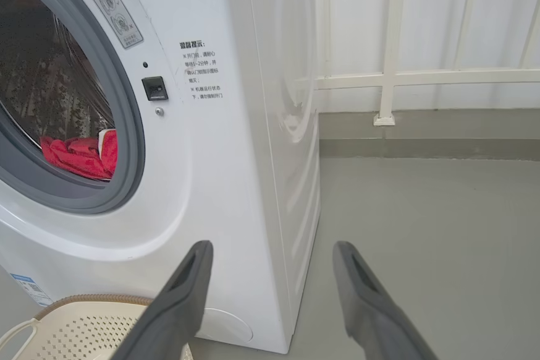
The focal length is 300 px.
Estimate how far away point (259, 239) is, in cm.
33.6
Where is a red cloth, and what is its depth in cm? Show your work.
Position in the image: (72, 153)
Opposite edges: (78, 138), (79, 175)
Size in pixels = sqrt((79 - 78)**2 + (175 - 138)**2) = 37 px
True size ~ 5.8 cm
Distance = focal length * true size / size in pixels = 300 * 5.8 / 37 = 47.0 cm
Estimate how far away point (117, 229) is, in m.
0.432
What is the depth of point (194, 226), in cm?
35.4
